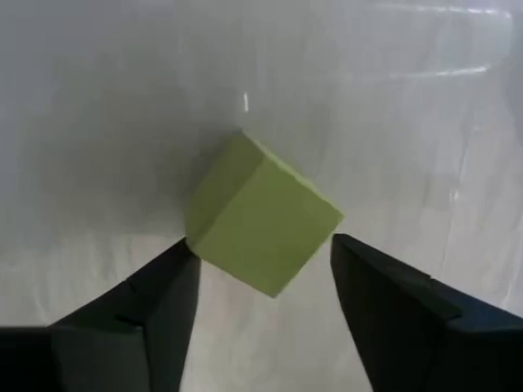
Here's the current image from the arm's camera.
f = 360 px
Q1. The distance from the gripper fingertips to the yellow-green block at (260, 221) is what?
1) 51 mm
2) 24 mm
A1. 2

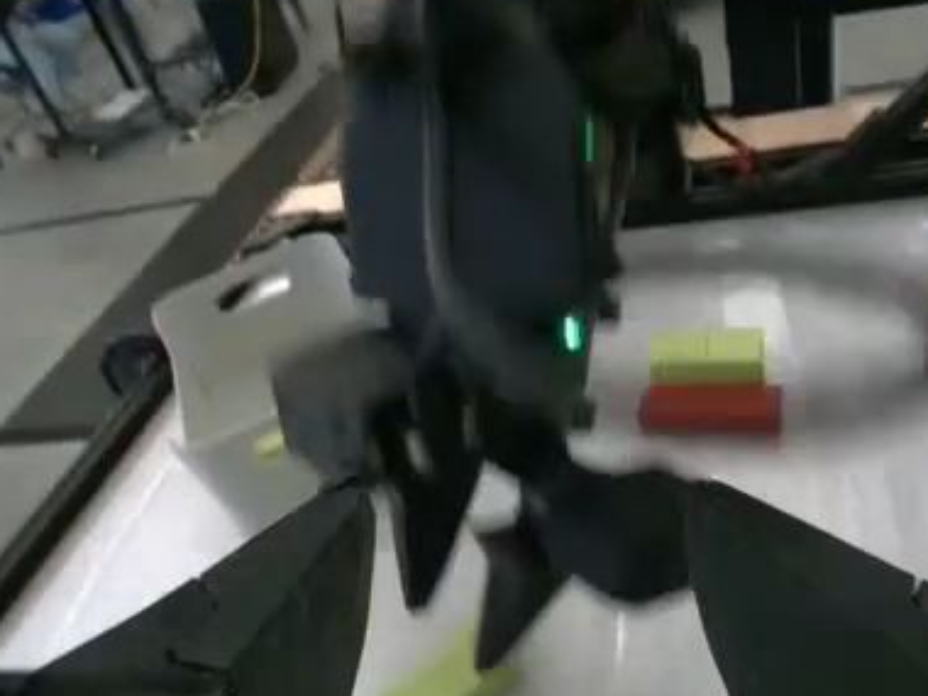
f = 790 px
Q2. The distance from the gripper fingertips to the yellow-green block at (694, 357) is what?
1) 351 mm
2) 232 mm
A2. 1

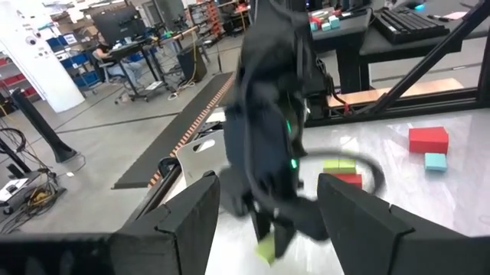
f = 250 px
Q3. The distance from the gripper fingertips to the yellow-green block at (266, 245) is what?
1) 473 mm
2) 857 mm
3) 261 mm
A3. 3

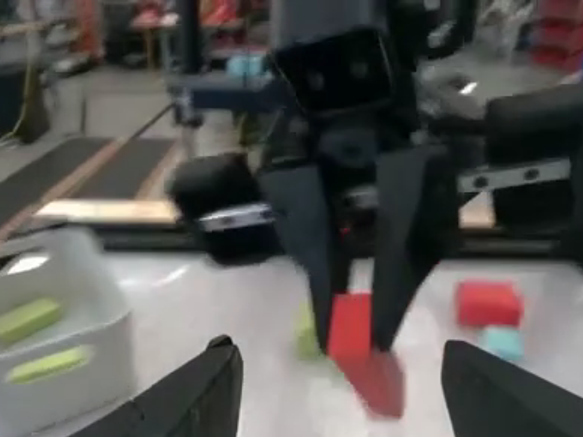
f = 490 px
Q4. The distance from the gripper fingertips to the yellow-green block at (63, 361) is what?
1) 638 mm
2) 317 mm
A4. 2

